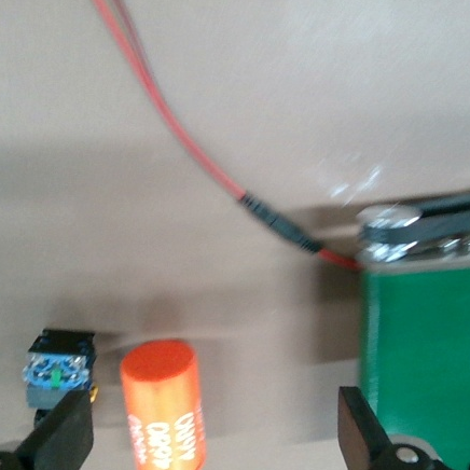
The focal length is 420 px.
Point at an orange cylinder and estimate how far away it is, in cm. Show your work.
Position in the image: (163, 414)
Edge pixels: (127, 418), (202, 408)
Apparent size = √((202 - 127)² + (418 - 408)²) = 76 px
Actual size ≈ 4.6 cm
Depth = focal length · actual size / apparent size = 420 · 4.6 / 76 = 25.4 cm
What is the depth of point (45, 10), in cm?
21.0
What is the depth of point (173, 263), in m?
0.264
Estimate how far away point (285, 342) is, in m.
0.293
